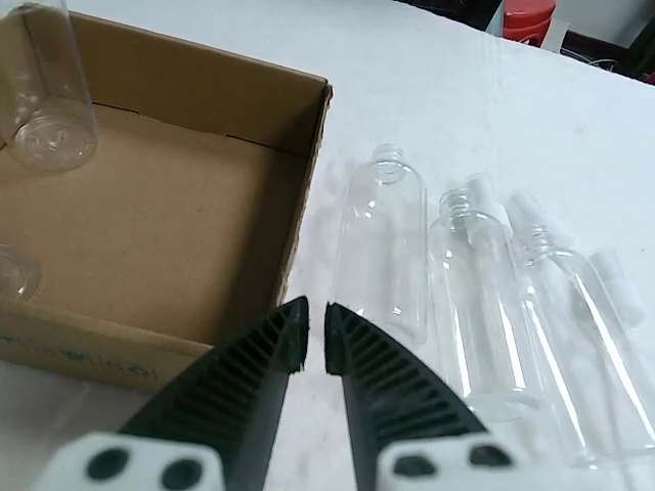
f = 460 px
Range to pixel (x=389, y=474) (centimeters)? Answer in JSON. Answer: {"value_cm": 7.2}
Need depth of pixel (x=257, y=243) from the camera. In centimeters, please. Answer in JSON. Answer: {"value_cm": 22.6}
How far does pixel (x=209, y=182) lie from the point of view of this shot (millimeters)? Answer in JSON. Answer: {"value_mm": 243}
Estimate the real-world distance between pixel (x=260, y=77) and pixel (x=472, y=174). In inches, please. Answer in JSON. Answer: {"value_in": 5.6}
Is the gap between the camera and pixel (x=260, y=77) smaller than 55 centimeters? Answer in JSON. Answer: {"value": true}
